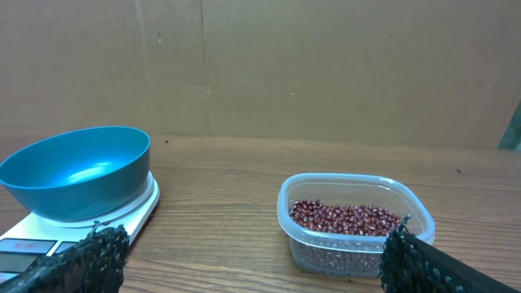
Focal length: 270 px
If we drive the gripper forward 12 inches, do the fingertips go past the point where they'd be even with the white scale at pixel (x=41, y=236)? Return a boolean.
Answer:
True
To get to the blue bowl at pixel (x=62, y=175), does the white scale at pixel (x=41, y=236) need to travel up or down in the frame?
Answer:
Up.
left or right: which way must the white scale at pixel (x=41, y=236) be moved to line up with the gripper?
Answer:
Right.
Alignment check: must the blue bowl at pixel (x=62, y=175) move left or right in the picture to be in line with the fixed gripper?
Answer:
Right.
